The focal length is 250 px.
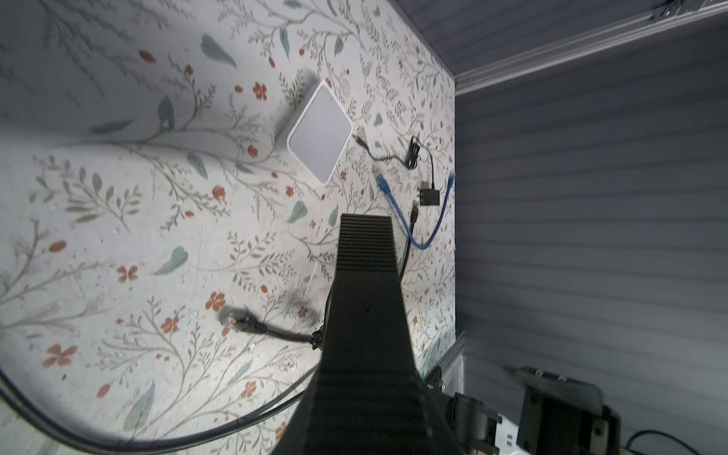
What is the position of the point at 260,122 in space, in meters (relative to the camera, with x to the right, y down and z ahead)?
(-0.109, -0.104, 0.267)

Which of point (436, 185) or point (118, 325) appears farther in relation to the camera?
point (436, 185)

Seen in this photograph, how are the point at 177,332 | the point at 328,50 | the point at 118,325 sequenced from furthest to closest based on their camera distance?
the point at 328,50
the point at 177,332
the point at 118,325

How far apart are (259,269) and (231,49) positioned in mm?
202

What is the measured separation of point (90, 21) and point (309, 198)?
0.211 metres

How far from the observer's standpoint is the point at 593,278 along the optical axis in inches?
24.46

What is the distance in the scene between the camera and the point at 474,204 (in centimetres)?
78.6

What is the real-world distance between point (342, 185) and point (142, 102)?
8.85 inches

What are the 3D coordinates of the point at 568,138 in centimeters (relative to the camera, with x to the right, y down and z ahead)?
(51.8, -21.2, 64.5)

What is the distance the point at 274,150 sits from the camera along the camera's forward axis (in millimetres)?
281

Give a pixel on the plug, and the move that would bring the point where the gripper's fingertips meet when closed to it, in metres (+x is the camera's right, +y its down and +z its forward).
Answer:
[236, 319], offset (-0.122, 0.031, 0.151)

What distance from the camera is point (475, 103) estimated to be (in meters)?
0.779

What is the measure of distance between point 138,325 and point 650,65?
96.4 centimetres

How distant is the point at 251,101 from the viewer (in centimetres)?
26.0

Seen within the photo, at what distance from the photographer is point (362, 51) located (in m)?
0.400

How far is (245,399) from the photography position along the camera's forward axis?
0.848 ft

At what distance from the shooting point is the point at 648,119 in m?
0.561
